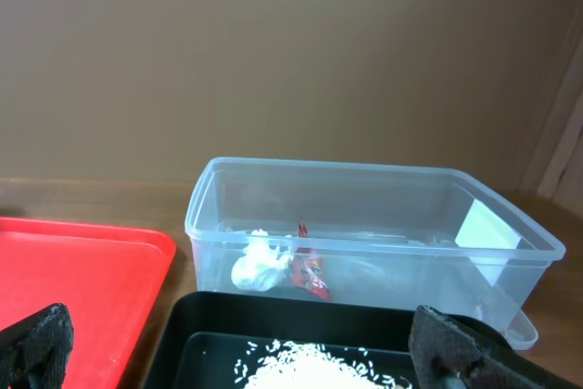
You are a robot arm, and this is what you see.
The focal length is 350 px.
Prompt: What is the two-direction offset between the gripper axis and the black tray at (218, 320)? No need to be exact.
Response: Left by 0.02 m; down by 0.17 m.

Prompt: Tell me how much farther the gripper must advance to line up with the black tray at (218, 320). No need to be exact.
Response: 0.17 m.

